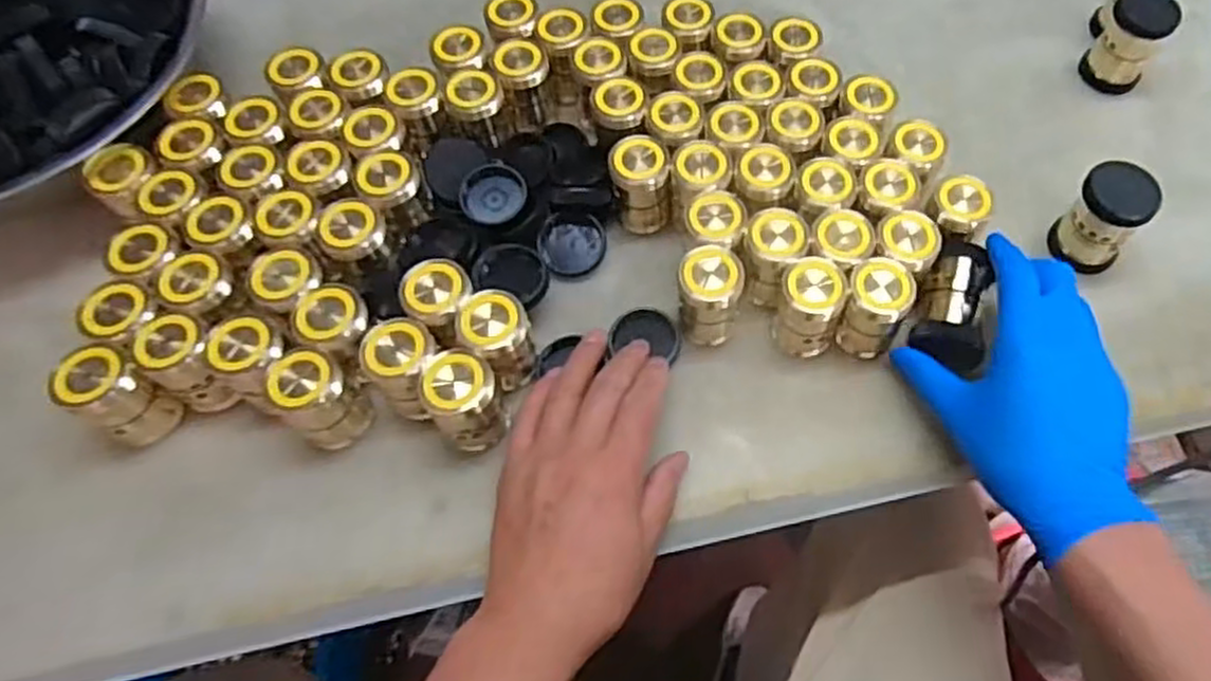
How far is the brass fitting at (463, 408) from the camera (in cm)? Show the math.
Endpoints: (461, 350), (461, 453)
Physical size ≈ 5.7 cm
Apparent size = 453 - 350 = 103 px
Focal length ≈ 790 px
Distance = focal length · physical size / apparent size = 790 · 5.7 / 103 = 43.7 cm
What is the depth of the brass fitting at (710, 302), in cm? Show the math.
Endpoints: (710, 244), (710, 347)
Physical size ≈ 6.3 cm
Apparent size = 347 - 244 = 103 px
Distance = focal length · physical size / apparent size = 790 · 6.3 / 103 = 48.3 cm
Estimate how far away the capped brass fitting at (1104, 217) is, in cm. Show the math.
Endpoints: (1142, 167), (1073, 270)
Physical size ≈ 8.1 cm
Apparent size = √((1142 - 1073)² + (270 - 167)²) = 124 px
Distance = focal length · physical size / apparent size = 790 · 8.1 / 124 = 51.6 cm
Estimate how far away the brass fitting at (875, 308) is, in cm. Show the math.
Endpoints: (896, 261), (849, 356)
Physical size ≈ 6.5 cm
Apparent size = √((896 - 849)² + (356 - 261)²) = 106 px
Distance = focal length · physical size / apparent size = 790 · 6.5 / 106 = 48.4 cm
